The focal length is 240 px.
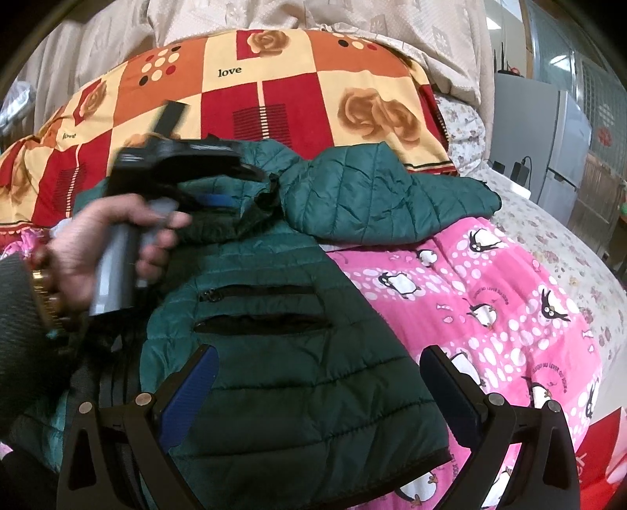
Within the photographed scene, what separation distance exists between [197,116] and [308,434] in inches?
22.77

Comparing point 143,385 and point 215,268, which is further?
point 215,268

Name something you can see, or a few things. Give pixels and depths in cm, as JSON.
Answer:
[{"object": "patchwork rose pillow", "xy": [274, 79], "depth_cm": 40.1}, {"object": "pink penguin blanket", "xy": [490, 298], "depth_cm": 25.3}, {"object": "green quilted jacket", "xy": [274, 353], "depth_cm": 16.4}]

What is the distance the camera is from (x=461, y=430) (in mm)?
62

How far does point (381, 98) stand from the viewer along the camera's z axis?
16.64 inches

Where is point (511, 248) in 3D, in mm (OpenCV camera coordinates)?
(277, -41, 256)

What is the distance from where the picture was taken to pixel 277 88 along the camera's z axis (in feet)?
1.33

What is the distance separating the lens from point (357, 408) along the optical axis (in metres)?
0.13

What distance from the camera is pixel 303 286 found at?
0.23 metres

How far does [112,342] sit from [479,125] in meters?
0.96

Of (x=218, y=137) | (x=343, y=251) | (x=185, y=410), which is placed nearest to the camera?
(x=185, y=410)

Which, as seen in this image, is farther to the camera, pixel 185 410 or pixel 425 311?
pixel 425 311

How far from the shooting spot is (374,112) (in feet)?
1.39

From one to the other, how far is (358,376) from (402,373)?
0.103ft

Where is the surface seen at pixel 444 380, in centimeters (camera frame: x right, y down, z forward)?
(5.2, 4.1, 8.1)

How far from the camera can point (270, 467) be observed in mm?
99

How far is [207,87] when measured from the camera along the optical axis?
0.38 m

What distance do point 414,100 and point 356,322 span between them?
55.1 cm
